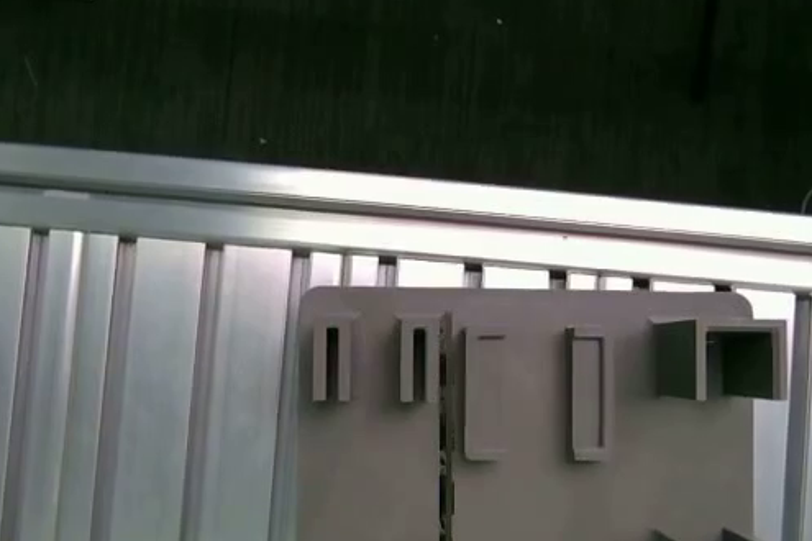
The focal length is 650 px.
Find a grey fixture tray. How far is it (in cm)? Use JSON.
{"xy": [604, 464], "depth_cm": 29.2}
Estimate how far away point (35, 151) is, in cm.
29.1
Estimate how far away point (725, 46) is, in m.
1.145
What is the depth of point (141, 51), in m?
1.089
